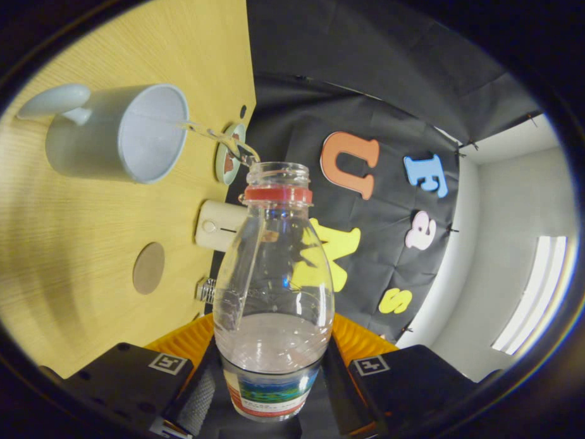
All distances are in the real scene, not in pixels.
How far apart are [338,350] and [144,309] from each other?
1.126ft

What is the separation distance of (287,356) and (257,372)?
0.019 meters

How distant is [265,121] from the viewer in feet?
2.600

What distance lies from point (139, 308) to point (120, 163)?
30.8 cm

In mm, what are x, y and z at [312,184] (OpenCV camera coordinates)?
(87, -170, 863)

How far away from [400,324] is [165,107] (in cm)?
163.1

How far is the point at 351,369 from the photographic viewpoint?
0.199 ft

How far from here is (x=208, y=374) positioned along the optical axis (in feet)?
0.199

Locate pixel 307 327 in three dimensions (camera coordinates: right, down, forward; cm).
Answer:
(0.8, 5.4, 8.0)

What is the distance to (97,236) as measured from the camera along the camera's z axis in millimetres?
146

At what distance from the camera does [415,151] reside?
3.206 feet

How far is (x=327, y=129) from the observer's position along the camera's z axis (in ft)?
2.798

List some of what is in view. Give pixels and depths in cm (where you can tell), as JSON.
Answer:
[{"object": "bottle", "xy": [273, 291], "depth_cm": 8.1}, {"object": "table", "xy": [71, 247]}]

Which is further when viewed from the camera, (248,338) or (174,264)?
(174,264)

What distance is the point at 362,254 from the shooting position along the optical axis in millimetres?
971

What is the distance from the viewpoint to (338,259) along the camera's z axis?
94.4cm

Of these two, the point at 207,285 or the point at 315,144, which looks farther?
the point at 315,144
